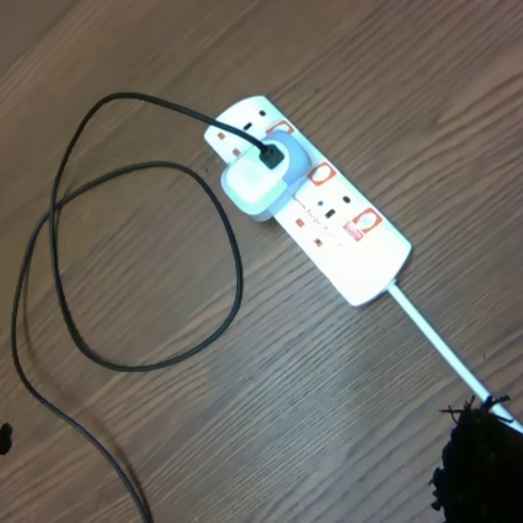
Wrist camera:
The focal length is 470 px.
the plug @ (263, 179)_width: 66 mm.
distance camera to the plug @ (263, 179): 364 mm.
